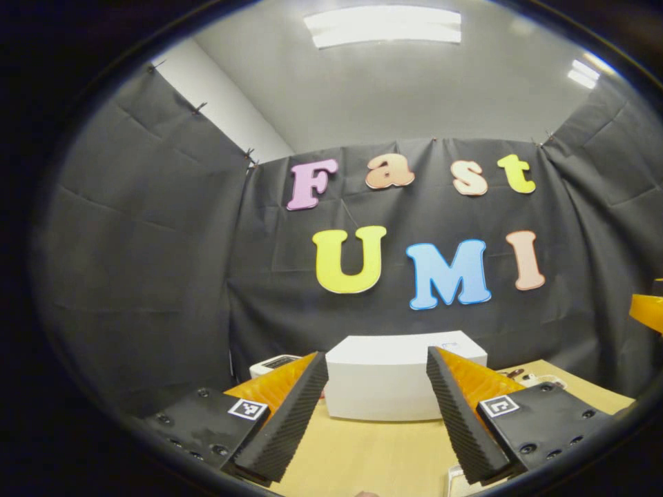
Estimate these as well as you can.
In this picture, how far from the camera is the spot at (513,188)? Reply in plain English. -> Somewhere near 865 mm.
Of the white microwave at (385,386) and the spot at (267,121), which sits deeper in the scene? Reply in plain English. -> The spot at (267,121) is further away.
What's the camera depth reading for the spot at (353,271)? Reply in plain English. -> Maybe 971 mm.
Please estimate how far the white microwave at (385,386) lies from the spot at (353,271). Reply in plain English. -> Just about 597 mm.
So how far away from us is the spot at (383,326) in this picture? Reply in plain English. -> I'd estimate 862 mm.
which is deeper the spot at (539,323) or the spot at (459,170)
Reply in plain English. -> The spot at (459,170) is the farther one.
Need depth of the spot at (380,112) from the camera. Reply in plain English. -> Approximately 2024 mm.
